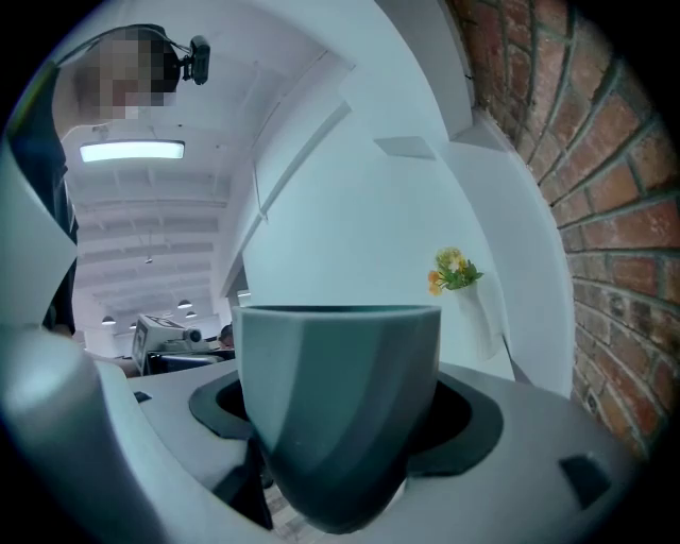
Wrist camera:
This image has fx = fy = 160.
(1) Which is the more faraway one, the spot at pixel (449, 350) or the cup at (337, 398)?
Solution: the spot at pixel (449, 350)
